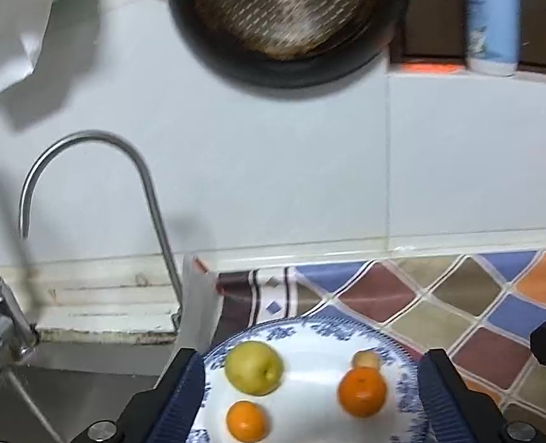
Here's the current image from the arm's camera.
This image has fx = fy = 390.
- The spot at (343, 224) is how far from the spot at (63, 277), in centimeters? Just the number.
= 38.5
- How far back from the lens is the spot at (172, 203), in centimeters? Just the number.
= 43.5
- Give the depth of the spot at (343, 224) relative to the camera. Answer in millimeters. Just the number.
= 429
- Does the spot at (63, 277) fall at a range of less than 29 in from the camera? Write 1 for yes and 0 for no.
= 1
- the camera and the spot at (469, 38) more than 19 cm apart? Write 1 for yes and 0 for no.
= 1
